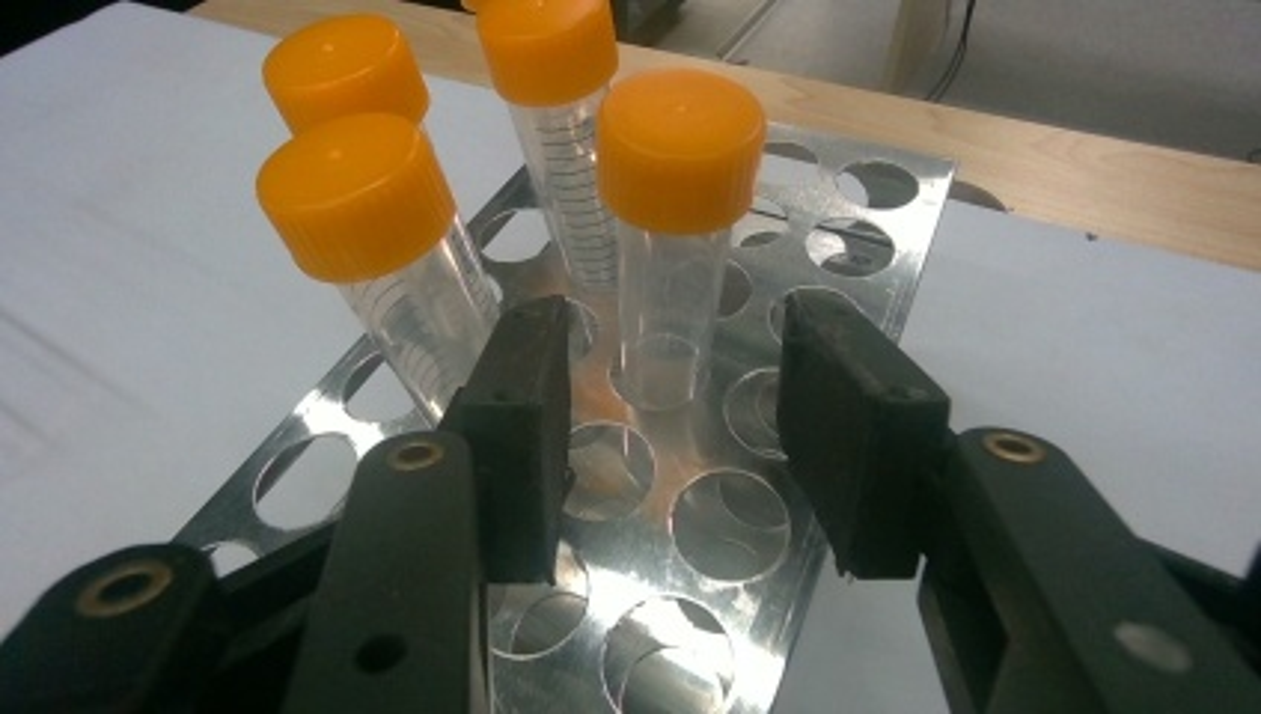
Prompt: Measuring horizontal pixel position from the image's left edge, is the orange cap at (355, 200) farther from that edge than the test tube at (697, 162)?
Response: No

Prompt: A bar sliding in from the right side of the image would reach which one last, the test tube or the orange cap at (355, 200)?
Response: The orange cap

